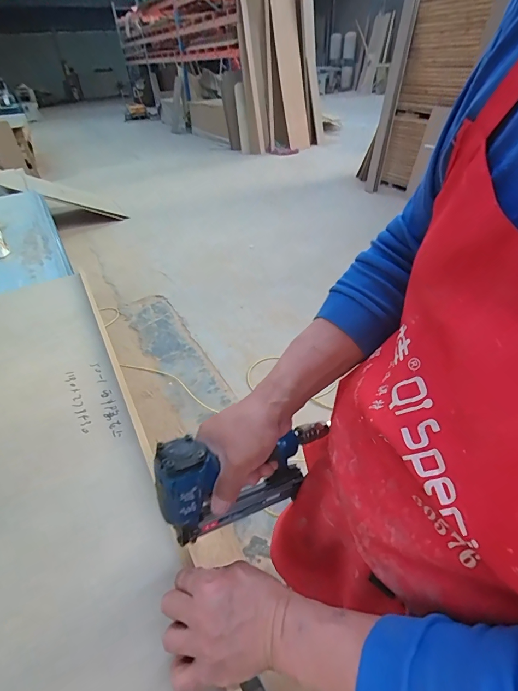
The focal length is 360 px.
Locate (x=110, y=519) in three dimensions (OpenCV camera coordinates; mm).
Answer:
(-208, 243, 502)

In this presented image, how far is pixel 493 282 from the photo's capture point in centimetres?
19.9

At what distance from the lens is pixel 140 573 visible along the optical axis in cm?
45.4

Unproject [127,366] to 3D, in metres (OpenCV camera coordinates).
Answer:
(-0.791, 0.126, 2.153)

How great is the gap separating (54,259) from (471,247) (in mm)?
1384

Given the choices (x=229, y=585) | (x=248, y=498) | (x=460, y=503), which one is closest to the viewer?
(x=460, y=503)

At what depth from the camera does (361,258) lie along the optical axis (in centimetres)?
42.8

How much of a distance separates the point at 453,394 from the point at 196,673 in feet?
1.106

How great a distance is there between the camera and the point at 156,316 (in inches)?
102.52

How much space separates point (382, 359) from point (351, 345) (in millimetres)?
38

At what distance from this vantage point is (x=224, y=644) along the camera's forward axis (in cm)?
33.6

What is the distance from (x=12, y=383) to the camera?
0.719 metres

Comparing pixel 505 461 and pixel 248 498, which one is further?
pixel 248 498

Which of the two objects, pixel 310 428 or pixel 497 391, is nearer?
pixel 497 391

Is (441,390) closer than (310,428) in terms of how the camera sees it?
Yes

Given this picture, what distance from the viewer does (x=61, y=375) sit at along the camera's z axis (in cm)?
73.9

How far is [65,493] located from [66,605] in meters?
0.156

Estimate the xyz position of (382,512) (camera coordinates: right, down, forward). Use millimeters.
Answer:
(110, 149, 320)

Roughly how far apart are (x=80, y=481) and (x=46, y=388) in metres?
0.252

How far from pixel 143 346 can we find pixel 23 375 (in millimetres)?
1619

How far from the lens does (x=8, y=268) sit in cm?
122.3

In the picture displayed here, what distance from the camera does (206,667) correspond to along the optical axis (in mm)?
330

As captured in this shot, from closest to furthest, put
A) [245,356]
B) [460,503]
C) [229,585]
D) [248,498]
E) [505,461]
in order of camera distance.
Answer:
[505,461]
[460,503]
[229,585]
[248,498]
[245,356]
